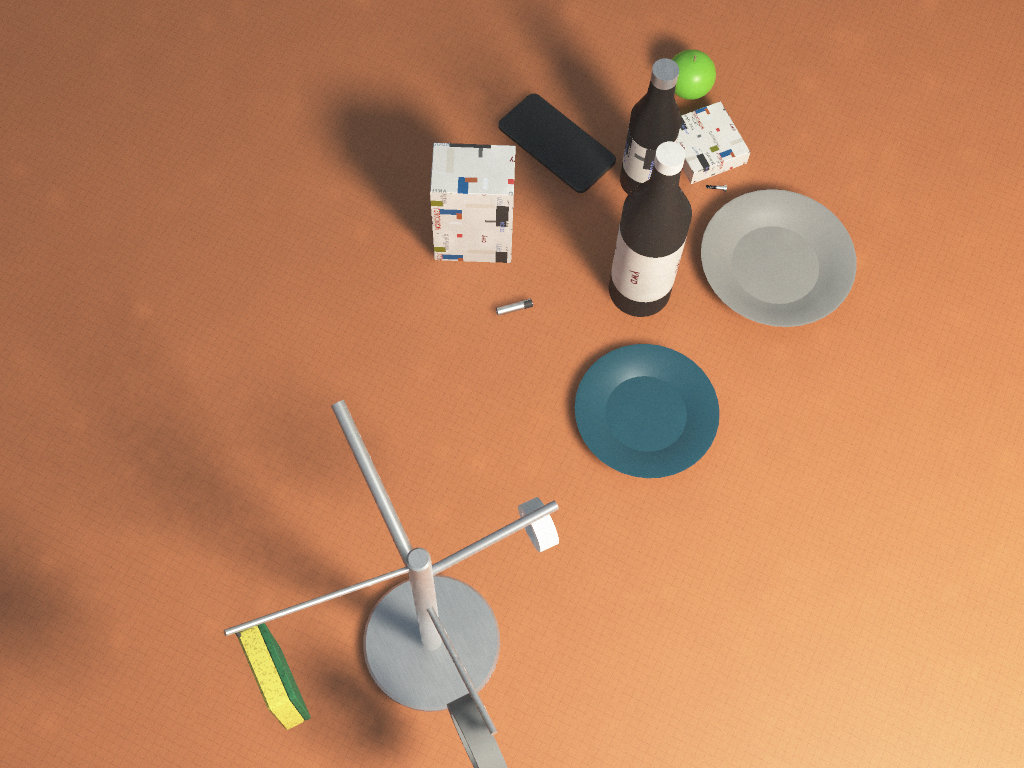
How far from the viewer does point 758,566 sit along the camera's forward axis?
1.529 metres

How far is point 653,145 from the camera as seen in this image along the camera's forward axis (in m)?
1.598

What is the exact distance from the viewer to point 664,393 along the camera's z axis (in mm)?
1605

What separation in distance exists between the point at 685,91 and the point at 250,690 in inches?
35.67

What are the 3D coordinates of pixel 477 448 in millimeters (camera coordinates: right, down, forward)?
(-40, 75, 1578)

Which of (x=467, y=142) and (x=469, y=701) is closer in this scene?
(x=469, y=701)

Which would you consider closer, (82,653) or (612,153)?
(82,653)

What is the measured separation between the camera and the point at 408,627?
4.856ft

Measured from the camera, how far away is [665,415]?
5.230 feet

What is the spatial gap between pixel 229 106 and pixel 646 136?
0.553 meters

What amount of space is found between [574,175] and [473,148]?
20.7cm

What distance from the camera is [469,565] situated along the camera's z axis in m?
1.523

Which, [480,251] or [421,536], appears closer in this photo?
[421,536]

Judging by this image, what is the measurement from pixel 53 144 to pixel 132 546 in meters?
0.550

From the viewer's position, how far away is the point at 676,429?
1587mm

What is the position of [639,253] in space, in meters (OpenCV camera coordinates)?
(0.141, -0.145, 1.510)

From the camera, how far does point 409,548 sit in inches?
49.82
